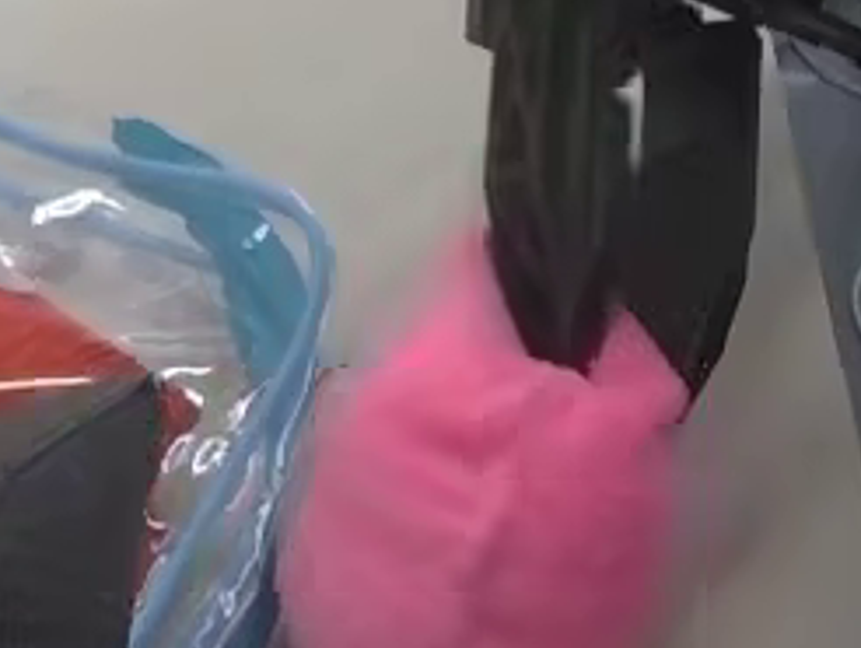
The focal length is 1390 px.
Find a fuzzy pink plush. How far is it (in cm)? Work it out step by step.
Location: (477, 541)
Opposite edges: (309, 482), (659, 583)
Span in the image = sqrt((659 - 309)**2 + (583 - 482)**2) = 364 px
Actual span ~ 5.4 cm
Depth = focal length * actual span / span in the image = 1390 * 5.4 / 364 = 20.6 cm
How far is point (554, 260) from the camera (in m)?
0.206
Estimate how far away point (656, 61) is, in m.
0.245
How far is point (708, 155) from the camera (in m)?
0.241
